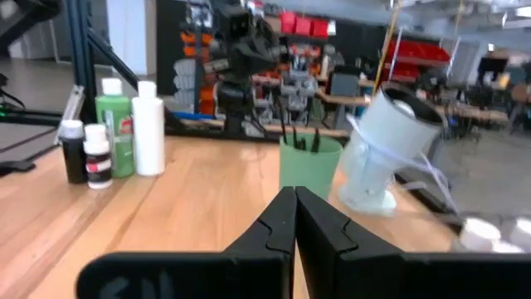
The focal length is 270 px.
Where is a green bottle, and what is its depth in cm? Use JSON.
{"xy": [113, 103], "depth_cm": 42.2}
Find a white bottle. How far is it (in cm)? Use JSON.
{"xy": [148, 105], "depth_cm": 44.0}
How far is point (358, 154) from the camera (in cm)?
42.4
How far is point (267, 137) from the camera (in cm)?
71.8
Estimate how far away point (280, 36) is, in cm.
51.6
